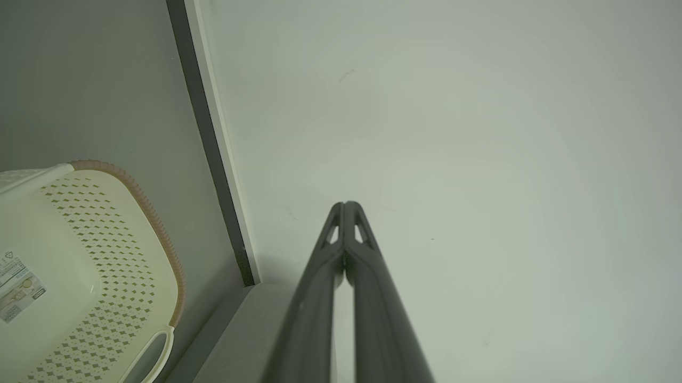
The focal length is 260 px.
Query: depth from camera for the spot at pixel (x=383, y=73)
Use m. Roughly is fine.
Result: 0.37
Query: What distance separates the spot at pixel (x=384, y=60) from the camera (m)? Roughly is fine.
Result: 0.37
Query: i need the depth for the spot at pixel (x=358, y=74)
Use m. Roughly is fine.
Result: 0.37
